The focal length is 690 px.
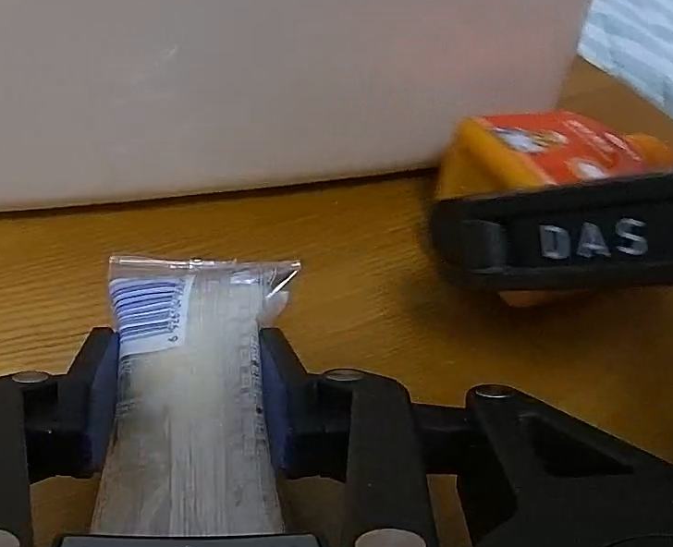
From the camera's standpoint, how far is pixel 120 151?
0.193 metres

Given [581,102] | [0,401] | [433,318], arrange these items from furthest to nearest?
[581,102], [433,318], [0,401]

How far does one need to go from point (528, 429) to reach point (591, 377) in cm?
10.9

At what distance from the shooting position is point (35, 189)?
0.638 feet

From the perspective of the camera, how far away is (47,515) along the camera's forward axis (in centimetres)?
13.2

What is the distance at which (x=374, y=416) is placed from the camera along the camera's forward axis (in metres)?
0.097

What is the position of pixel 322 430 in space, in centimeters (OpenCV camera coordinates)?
(-0.2, 2.4, 10.6)

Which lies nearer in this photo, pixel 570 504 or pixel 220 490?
pixel 570 504

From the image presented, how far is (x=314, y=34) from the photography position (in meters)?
0.183

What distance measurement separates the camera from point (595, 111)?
0.317 m

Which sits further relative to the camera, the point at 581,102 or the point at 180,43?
the point at 581,102

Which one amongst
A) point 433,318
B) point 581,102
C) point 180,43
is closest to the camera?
point 180,43

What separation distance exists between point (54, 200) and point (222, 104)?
62 mm

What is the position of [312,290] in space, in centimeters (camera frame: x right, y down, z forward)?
(-0.7, 0.5, 20.4)

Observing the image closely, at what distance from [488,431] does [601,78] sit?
12.22 inches

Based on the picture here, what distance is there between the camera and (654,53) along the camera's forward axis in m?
0.387

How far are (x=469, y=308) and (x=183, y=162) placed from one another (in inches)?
3.84

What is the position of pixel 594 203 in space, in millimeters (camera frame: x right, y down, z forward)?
(59, -14, 147)

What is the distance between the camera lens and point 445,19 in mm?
195

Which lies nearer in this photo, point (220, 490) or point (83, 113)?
point (220, 490)

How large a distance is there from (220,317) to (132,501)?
0.049 meters

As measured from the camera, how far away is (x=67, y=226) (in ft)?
0.678

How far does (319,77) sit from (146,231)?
0.073m
